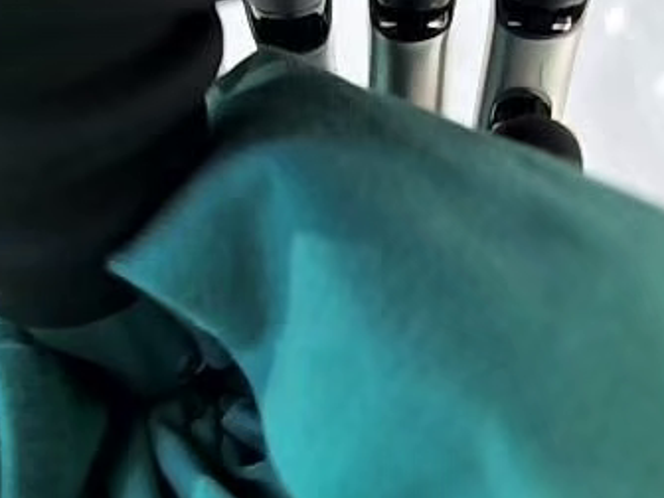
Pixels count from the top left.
Is the spot at column 295, row 91 or is the spot at column 536, row 34 the farther one from the camera?
Options: the spot at column 295, row 91 | the spot at column 536, row 34
-> the spot at column 536, row 34
What's the camera's distance to the spot at column 481, row 228?
Options: 0.070 m | 0.049 m
-> 0.070 m
does the camera sit more than 0.1 m from the spot at column 574, row 497
Options: No | Yes
-> No
How far into the scene is the spot at column 340, row 82, counting from the camera?
Options: 0.081 m | 0.142 m | 0.046 m | 0.249 m
-> 0.081 m
What's the depth to the spot at column 508, row 285?
Options: 0.009 m | 0.068 m | 0.018 m | 0.035 m
-> 0.068 m
what is distance of the spot at column 216, row 447 to the camera
Options: 0.080 m | 0.036 m | 0.054 m
-> 0.080 m
